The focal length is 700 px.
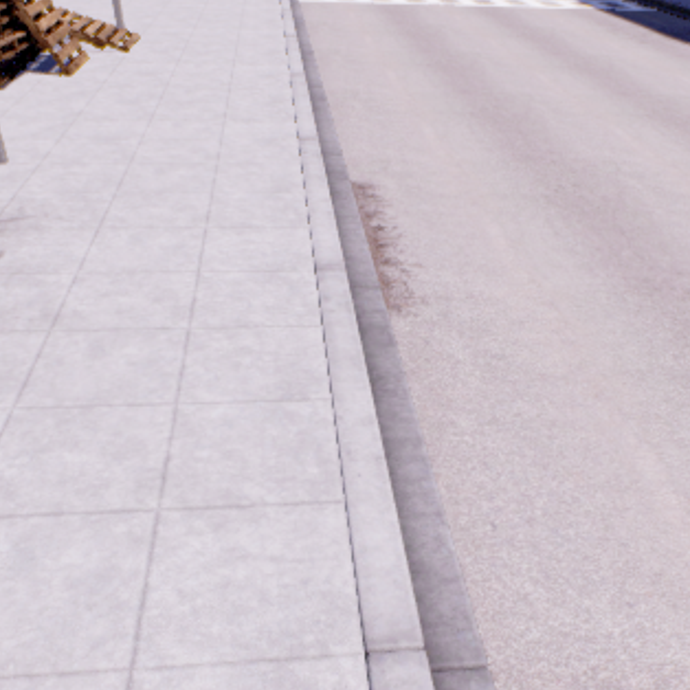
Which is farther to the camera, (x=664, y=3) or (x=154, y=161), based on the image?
(x=664, y=3)

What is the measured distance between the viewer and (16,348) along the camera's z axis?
6364mm

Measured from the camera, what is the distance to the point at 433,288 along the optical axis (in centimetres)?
825

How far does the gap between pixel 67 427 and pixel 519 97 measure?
46.7ft

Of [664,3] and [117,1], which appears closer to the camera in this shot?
[117,1]

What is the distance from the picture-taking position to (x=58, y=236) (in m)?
8.58

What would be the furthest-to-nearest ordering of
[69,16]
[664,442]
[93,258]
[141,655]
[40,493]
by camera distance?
[69,16], [93,258], [664,442], [40,493], [141,655]

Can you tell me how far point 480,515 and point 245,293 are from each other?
3600 millimetres

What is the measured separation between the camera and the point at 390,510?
457cm

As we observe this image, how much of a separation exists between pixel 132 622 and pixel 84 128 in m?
10.6

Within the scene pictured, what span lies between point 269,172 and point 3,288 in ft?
15.1

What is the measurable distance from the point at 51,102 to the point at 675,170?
36.4 feet

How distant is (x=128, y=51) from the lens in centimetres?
1833

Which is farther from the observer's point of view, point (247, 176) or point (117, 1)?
point (117, 1)

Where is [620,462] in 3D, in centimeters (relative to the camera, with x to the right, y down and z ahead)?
(223, 97, 554)

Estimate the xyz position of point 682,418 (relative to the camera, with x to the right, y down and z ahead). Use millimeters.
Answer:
(2969, 678, 6098)

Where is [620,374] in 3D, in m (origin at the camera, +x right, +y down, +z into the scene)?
(2.64, 0.33, 6.72)

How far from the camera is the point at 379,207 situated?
1051cm

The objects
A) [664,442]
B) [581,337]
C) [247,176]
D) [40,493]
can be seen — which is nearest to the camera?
[40,493]

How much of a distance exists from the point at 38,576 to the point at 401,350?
4.02m

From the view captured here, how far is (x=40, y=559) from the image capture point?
13.7 feet

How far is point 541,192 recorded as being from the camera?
37.0ft

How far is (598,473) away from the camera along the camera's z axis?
5.41 m
